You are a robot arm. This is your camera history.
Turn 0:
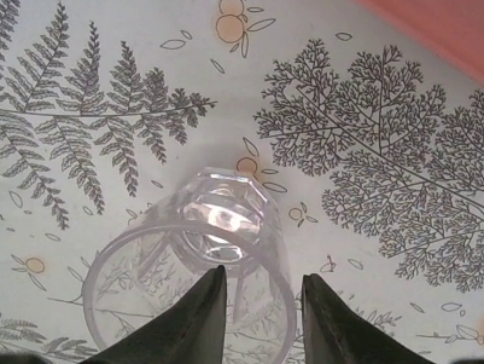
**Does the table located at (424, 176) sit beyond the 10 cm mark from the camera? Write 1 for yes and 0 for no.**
1

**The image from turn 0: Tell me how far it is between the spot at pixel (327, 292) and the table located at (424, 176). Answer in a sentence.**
The 3D distance between the spot at pixel (327, 292) and the table located at (424, 176) comes to 8.8 cm.

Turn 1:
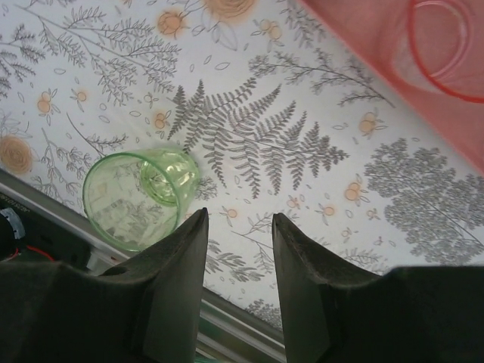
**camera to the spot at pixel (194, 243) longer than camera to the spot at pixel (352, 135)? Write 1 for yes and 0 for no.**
0

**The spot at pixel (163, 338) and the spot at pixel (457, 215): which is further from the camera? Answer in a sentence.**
Of the spot at pixel (163, 338) and the spot at pixel (457, 215), the more distant from the viewpoint is the spot at pixel (457, 215).

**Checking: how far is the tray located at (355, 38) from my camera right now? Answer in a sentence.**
Judging by eye, the tray located at (355, 38) is 22.5 cm from the camera.

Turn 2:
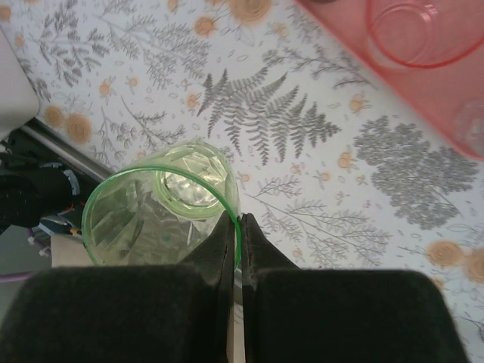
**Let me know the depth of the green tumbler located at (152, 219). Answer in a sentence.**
The depth of the green tumbler located at (152, 219) is 18.1 cm.

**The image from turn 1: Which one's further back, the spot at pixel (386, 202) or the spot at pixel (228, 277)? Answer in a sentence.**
From the camera's viewpoint, the farther of the spot at pixel (386, 202) and the spot at pixel (228, 277) is the spot at pixel (228, 277).

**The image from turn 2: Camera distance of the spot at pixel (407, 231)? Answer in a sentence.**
Judging by eye, the spot at pixel (407, 231) is 31.4 cm from the camera.

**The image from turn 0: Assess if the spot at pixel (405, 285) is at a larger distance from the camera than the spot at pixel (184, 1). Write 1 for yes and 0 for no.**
1

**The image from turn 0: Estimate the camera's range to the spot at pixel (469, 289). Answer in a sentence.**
The picture puts the spot at pixel (469, 289) at a depth of 20.1 cm.

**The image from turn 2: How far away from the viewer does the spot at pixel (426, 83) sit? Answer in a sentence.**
Relative to the camera, the spot at pixel (426, 83) sits at a depth of 28.1 cm.

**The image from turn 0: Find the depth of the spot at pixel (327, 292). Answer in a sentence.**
The distance from the camera to the spot at pixel (327, 292) is 12.2 cm.

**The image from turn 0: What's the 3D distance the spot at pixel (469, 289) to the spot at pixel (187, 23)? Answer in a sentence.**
The distance separating the spot at pixel (469, 289) and the spot at pixel (187, 23) is roughly 16.1 cm.

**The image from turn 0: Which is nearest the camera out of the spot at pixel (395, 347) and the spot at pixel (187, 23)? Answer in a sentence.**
Out of the spot at pixel (395, 347) and the spot at pixel (187, 23), closest to the camera is the spot at pixel (395, 347).

